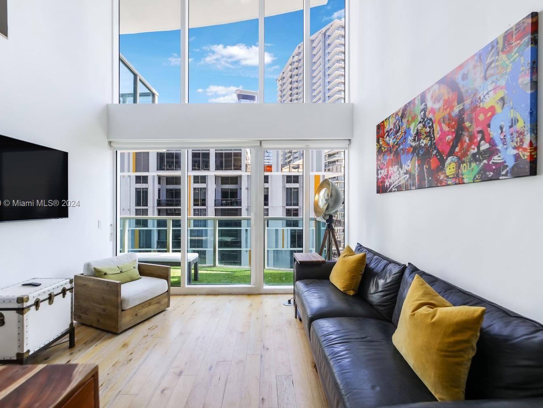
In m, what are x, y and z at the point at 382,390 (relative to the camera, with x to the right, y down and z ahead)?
(0.48, 0.81, 1.28)

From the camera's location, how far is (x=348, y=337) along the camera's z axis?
1784 mm

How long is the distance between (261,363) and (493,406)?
1639 mm

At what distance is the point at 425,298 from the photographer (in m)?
1.52

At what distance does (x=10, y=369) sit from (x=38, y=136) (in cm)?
243

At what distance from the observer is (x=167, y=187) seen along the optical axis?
4099 mm

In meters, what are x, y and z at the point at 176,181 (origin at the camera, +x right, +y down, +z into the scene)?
(-1.35, -0.32, 4.08)

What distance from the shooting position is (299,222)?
414 centimetres

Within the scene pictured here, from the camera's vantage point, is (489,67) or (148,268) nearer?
(489,67)

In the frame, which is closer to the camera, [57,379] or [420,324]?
[57,379]

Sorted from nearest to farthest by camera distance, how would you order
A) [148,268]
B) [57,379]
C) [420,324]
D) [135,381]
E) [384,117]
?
[57,379]
[420,324]
[135,381]
[384,117]
[148,268]

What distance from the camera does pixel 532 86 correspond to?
4.18 ft

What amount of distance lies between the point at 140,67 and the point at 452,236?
14.4 ft

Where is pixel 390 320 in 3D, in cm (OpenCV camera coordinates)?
(87, 85, 214)

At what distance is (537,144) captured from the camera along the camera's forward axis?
1.28 metres

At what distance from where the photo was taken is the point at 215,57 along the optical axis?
13.6 feet

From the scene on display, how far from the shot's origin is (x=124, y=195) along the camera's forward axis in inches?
162

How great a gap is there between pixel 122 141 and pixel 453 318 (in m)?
4.07

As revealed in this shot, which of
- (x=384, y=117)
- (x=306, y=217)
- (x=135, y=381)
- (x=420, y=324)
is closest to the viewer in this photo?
(x=420, y=324)

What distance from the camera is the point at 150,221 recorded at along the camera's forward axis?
164 inches

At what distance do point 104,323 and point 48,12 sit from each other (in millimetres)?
3110

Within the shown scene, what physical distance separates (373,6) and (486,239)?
9.00ft

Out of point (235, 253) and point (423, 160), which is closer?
point (423, 160)
